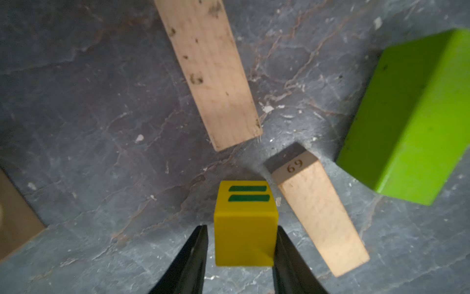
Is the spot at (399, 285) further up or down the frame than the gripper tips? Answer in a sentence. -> In the frame, the spot at (399, 285) appears further down.
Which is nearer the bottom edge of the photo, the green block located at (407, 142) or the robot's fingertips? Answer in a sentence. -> The robot's fingertips are nearer the bottom of the photo than the green block located at (407, 142).
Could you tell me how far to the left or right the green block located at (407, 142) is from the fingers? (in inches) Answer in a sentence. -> To be in line with the green block located at (407, 142), the fingertips should slide 2.6 in right.
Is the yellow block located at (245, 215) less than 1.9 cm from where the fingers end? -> Nope
